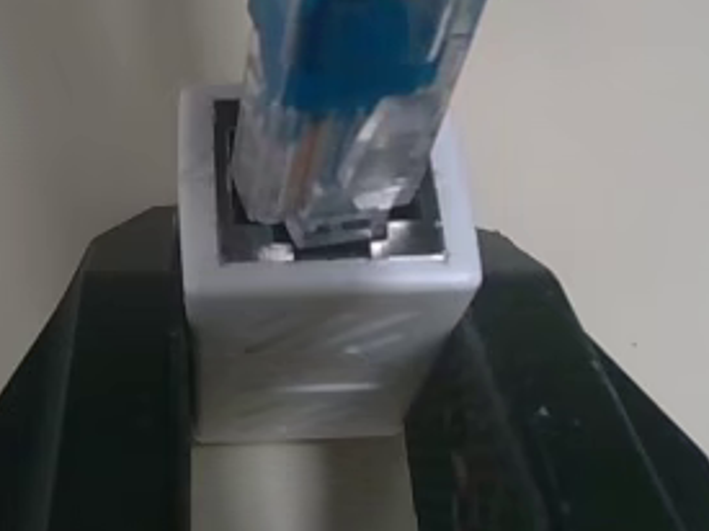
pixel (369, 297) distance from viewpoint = 7.3 centimetres
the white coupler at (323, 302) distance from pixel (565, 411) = 1.7 centimetres
